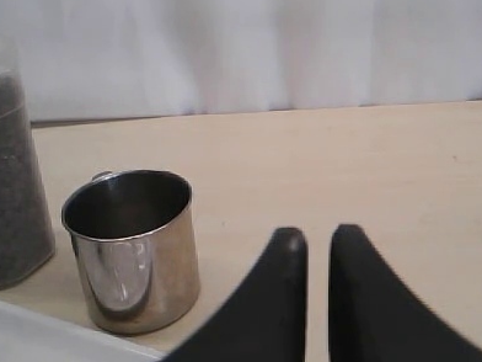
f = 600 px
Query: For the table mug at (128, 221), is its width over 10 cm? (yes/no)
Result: No
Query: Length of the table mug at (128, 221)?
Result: My estimate is 11.1 cm.
